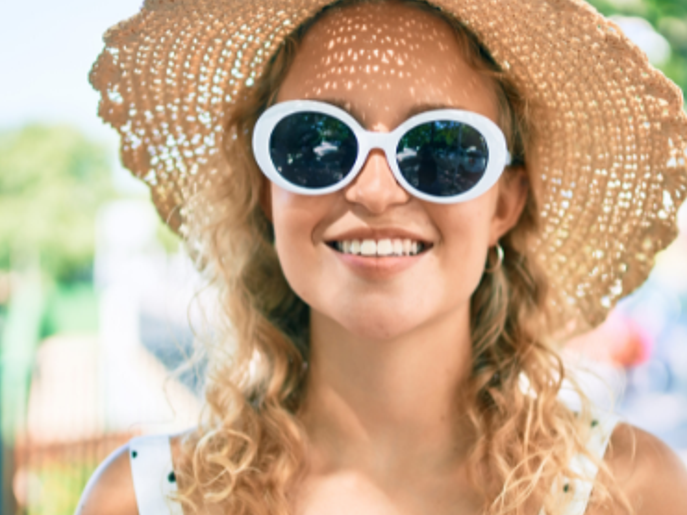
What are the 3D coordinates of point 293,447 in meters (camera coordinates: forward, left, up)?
(1.73, 0.10, -0.37)

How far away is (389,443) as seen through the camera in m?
1.70

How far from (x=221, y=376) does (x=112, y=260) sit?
10.3 metres

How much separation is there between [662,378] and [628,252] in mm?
11893

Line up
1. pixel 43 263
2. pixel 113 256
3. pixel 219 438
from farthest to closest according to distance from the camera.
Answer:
pixel 43 263
pixel 113 256
pixel 219 438

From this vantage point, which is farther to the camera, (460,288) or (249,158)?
(249,158)

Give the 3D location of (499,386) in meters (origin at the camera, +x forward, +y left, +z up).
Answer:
(1.80, -0.32, -0.26)

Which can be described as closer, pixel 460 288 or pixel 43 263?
pixel 460 288

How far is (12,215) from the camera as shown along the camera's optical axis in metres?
43.8

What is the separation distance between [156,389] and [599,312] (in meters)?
6.56

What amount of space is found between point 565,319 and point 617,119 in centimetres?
48

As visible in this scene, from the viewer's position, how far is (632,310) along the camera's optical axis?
15267 mm

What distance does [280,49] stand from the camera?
1.80 metres

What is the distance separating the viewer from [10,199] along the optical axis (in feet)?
152

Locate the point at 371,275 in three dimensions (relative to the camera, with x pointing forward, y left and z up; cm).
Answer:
(149, -5, -3)

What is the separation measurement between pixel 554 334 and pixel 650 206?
13.8 inches

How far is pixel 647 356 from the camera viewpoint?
12.6 meters

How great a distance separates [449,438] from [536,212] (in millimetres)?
505

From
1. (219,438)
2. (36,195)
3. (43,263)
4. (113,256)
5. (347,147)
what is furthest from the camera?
(36,195)

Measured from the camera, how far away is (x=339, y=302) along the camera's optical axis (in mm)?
1504

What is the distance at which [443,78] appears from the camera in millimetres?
1563

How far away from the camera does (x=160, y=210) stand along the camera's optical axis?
2028 mm

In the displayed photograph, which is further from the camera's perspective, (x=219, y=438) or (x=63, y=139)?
(x=63, y=139)
